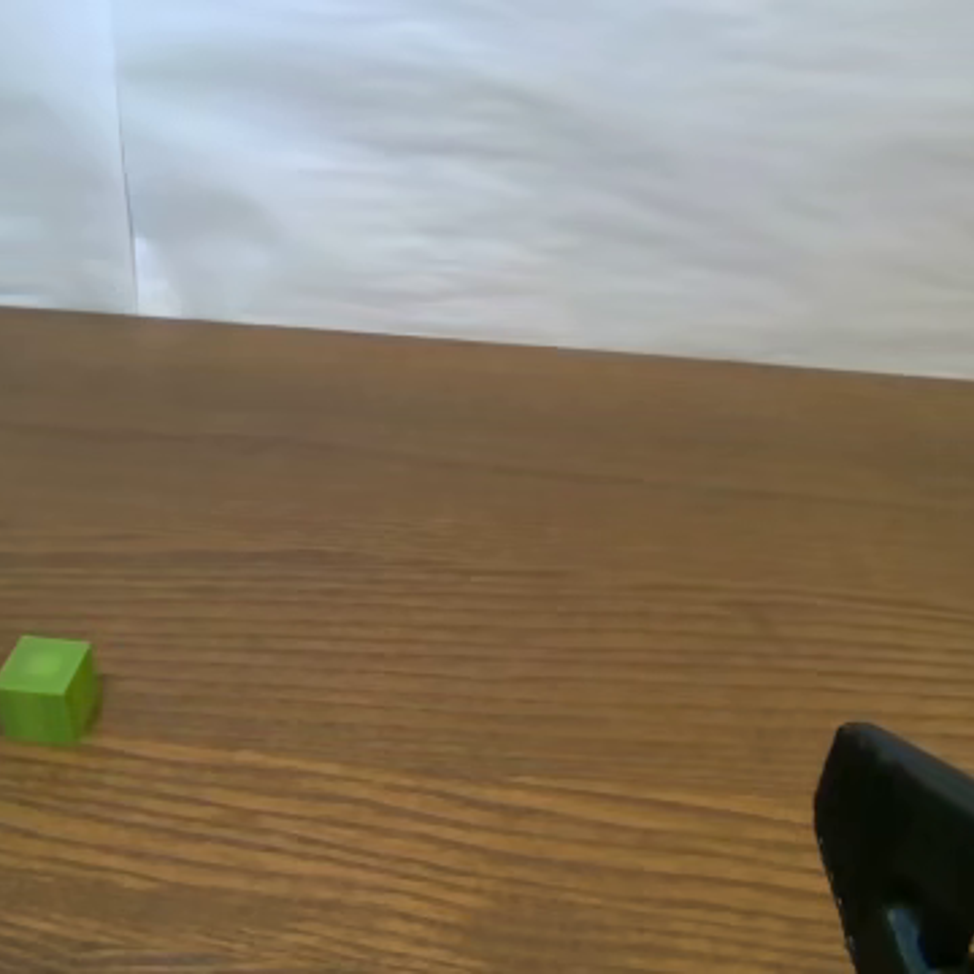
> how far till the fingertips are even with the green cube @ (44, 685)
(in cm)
16
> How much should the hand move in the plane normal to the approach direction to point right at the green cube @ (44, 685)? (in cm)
12 to the left, 13 down
